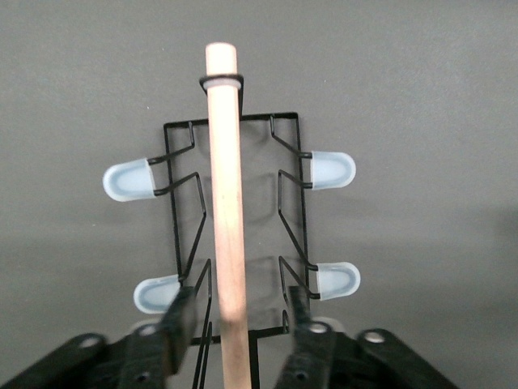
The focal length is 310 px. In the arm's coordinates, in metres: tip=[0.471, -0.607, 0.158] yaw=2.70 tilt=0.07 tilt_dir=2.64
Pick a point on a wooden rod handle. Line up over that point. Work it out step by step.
Wooden rod handle: pixel (222, 58)
Where the gripper would land: (241, 316)
Offset right in the image ≈ -0.006 m
Offset up in the image ≈ 0.127 m
Image right, in the arm's axes = (cos(yaw), sin(yaw)) = (cos(2.70), sin(2.70)) = (-0.904, 0.427)
Image up, in the arm's axes = (-sin(yaw), cos(yaw)) = (-0.427, -0.904)
Move = offset right × image right + offset up × image up = -0.006 × (-0.904, 0.427) + 0.127 × (-0.427, -0.904) = (-0.049, -0.117) m
Target = tip + move = (0.471, -0.607) + (-0.049, -0.117) = (0.422, -0.724) m
Length of the move = √((-0.049)² + (-0.117)²) = 0.127 m
Already lined up (within 0.02 m)? 0.127 ≥ 0.02, so no
